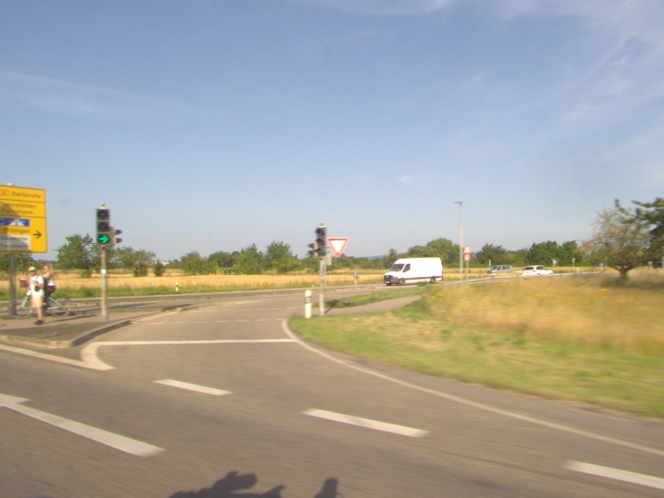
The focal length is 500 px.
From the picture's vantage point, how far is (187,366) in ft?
29.9

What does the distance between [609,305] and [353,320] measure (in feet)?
32.4

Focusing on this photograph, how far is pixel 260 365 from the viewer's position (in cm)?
907

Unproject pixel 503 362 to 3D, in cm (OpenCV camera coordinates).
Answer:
(344, 219, 960)

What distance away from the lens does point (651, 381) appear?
7931 millimetres

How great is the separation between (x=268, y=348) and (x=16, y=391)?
515 cm

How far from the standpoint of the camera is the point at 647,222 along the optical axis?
23.8 m

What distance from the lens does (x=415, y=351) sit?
1061 cm

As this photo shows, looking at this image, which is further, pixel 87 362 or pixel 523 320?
pixel 523 320

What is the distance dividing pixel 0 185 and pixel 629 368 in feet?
63.2

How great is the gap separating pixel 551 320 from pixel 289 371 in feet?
26.9

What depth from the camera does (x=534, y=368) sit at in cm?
904

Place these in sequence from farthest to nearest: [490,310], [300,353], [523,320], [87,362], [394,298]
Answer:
[394,298] → [490,310] → [523,320] → [300,353] → [87,362]

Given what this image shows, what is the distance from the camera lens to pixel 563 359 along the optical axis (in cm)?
1013

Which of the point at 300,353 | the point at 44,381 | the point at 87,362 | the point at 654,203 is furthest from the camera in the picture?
the point at 654,203

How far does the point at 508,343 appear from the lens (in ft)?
40.6

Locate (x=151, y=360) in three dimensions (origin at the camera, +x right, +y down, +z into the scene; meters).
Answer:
(-3.42, 2.04, 9.67)

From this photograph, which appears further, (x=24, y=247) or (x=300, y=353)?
(x=24, y=247)

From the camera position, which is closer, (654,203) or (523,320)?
(523,320)

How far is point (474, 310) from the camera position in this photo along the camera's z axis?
55.9ft

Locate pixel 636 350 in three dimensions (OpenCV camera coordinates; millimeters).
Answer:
(6801, 2176, 10508)

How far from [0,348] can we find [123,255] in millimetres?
72526

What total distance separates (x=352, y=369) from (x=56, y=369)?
198 inches
